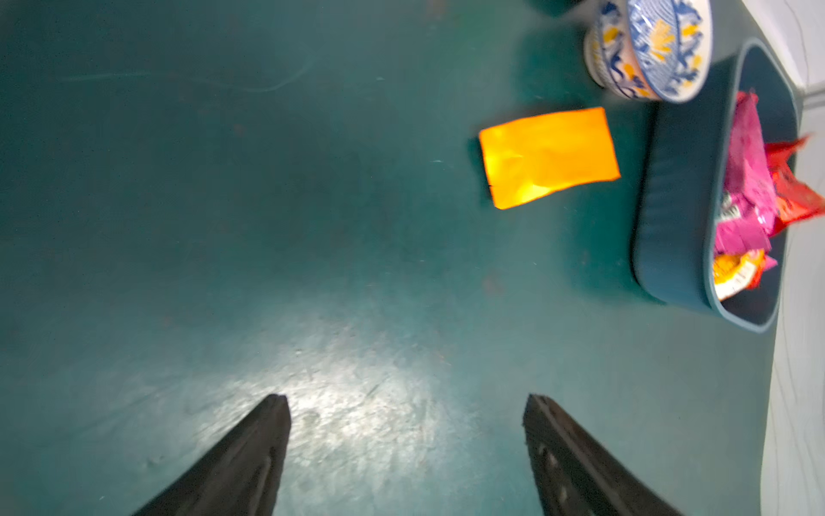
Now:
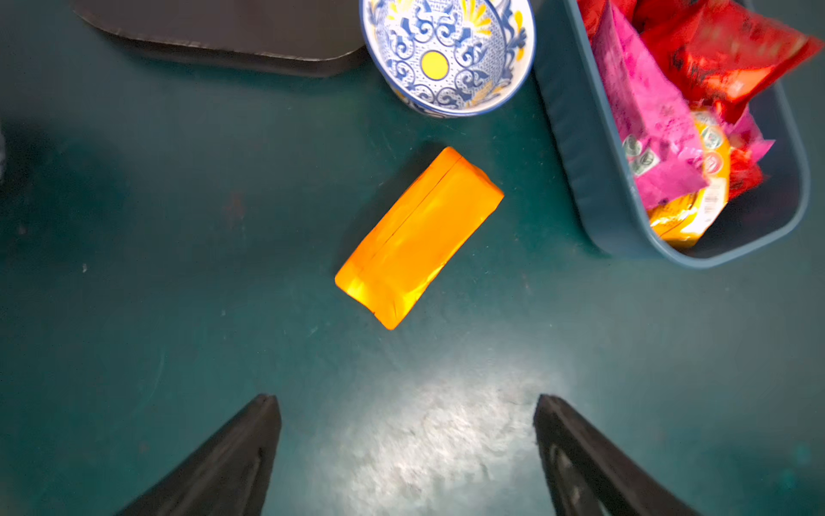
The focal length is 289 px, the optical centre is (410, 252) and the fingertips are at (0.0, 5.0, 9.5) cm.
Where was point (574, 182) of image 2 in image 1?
[647, 211]
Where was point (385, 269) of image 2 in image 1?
[524, 155]
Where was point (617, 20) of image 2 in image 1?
[750, 110]
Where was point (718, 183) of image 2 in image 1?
[750, 267]
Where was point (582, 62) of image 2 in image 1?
[723, 116]
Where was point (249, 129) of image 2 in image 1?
out of view
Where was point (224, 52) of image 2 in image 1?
out of view
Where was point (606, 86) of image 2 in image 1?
[725, 146]
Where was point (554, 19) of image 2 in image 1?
[717, 78]
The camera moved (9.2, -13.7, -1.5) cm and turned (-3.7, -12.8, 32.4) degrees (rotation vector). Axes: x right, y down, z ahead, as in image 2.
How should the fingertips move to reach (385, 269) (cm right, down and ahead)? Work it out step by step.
Same point in image 1: (524, 155)
Lens distortion: small
Corrected for the turn = (524, 155) rotated by (3.7, 12.8, -32.4) degrees = (520, 52)
Disparity in y = 52 - 269 = -217 px
Pixels from centre = 52 - 252 = -200 px
Depth = (focal length · move down - pixels from centre · move ahead) / disparity = (289 · (-13.7) - (-200) · (-1.5)) / (-217) = (-3959.3 - 300) / (-217) = -4259.3 / (-217) = 19.6 cm
Right of the camera = (x - centre x) · depth / focal length = (385 - 410) · 19.6 / 289 = -1.7 cm
Down from the camera = (y - centre y) · depth / focal length = (269 - 252) · 19.6 / 289 = 1.2 cm
From the fingertips = (right, down, depth) - fingertips = (-1.7, 1.2, 19.6) - (0.0, 5.0, 9.5) = (-1.7, -3.8, 10.1) cm
Would the fingertips close on that exact spot? no
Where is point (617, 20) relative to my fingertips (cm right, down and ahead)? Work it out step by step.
Same point in image 1: (750, 110)
Lens distortion: small
Corrected for the turn = (750, 110) rotated by (3.7, 12.8, -32.4) degrees = (775, -219)
Disparity in y = -219 - 20 = -239 px
Pixels from centre = -219 - 252 = -471 px
Depth = (focal length · move down - pixels from centre · move ahead) / disparity = (289 · (-13.7) - (-471) · (-1.5)) / (-239) = (-3959.3 - 706.5) / (-239) = -4665.8 / (-239) = 19.5 cm
Right of the camera ≈ 14.1 cm
Down from the camera ≈ -14.7 cm
From the fingertips = (right, down, depth) - fingertips = (14.1, -14.7, 19.5) - (0.0, 5.0, 9.5) = (14.1, -19.7, 10.0) cm
Would the fingertips close on that exact spot? no
